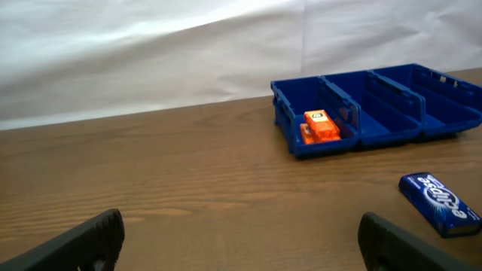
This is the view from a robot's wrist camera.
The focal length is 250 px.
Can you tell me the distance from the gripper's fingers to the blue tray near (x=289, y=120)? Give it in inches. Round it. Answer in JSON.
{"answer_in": 12}

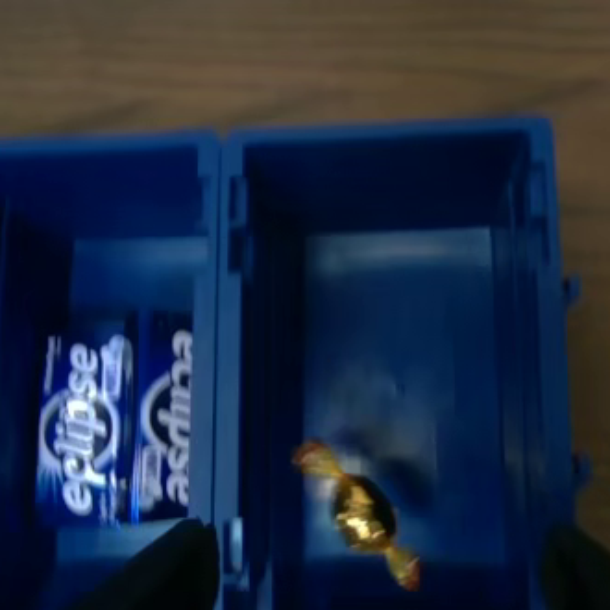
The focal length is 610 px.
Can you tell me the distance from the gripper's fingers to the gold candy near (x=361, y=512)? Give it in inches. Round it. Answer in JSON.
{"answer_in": 4}

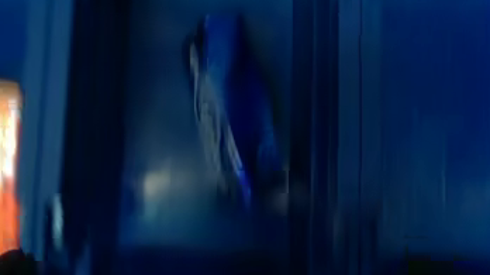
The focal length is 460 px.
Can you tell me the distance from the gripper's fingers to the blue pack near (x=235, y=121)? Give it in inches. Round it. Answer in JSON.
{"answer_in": 4}

